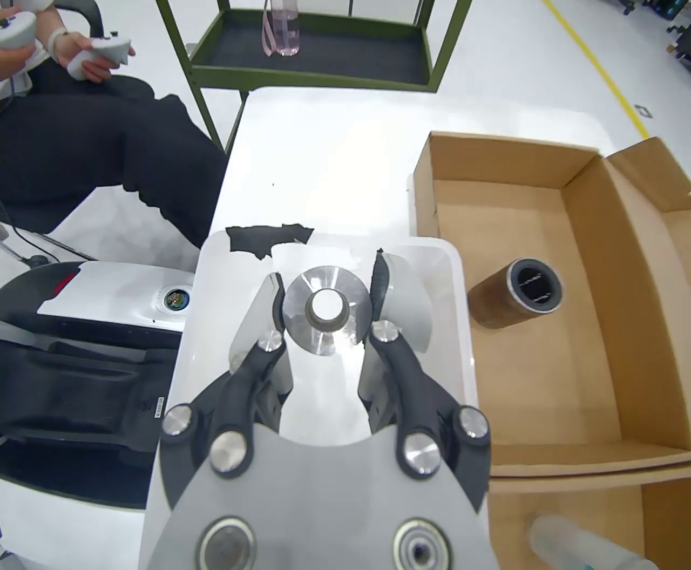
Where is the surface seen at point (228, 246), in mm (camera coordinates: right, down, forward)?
(-86, -24, 205)

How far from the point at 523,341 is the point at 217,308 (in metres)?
0.301

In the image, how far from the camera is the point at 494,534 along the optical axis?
198mm

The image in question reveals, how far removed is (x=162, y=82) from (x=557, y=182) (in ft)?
6.018

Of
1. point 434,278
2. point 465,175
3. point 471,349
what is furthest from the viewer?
point 465,175

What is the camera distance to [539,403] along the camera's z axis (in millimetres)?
236

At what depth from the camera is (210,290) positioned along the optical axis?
0.664 ft

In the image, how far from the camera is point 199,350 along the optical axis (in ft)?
0.629

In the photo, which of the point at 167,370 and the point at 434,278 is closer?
the point at 434,278

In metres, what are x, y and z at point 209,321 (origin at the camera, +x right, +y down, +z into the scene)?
(-0.102, 0.036, 0.206)

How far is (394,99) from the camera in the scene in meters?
0.393

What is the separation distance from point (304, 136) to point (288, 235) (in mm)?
241

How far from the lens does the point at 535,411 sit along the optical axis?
9.21 inches

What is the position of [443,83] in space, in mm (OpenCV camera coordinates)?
(603, -1081, 1382)

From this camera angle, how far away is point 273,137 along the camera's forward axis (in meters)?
0.365

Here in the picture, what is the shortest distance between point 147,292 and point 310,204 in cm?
41.4

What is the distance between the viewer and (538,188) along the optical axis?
0.327 metres

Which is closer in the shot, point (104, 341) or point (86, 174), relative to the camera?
point (86, 174)

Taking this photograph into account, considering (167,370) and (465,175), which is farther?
(167,370)

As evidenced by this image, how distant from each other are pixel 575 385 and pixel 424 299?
0.885 ft

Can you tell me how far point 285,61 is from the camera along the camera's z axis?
719 mm

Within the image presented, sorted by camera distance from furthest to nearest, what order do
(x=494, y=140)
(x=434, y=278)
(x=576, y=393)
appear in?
(x=494, y=140)
(x=576, y=393)
(x=434, y=278)

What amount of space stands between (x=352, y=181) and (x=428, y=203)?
4.52 inches
